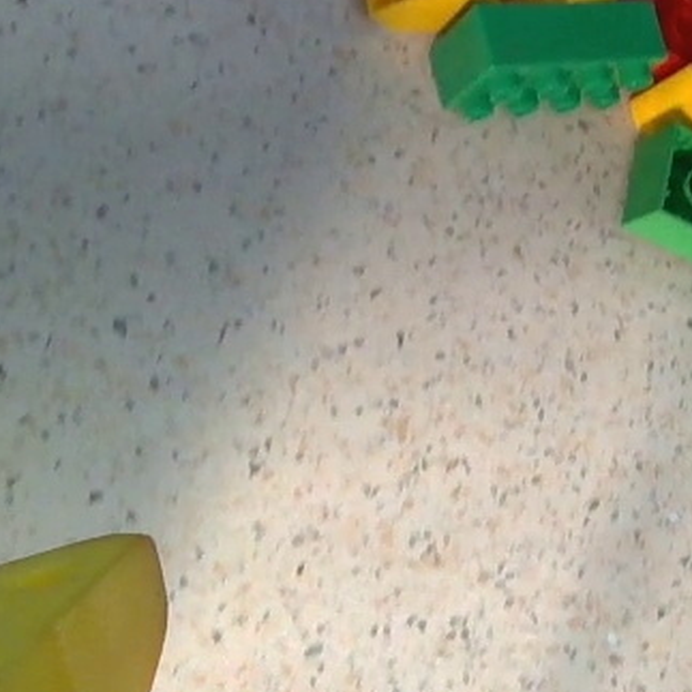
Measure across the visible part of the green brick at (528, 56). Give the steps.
True span ≈ 6.9 cm
Endpoints: (431, 65), (662, 45)
Apparent span = √((662 − 431)² + (65 − 45)²) = 232 px
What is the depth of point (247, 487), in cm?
20.6
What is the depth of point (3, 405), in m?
0.19
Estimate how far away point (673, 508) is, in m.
0.26
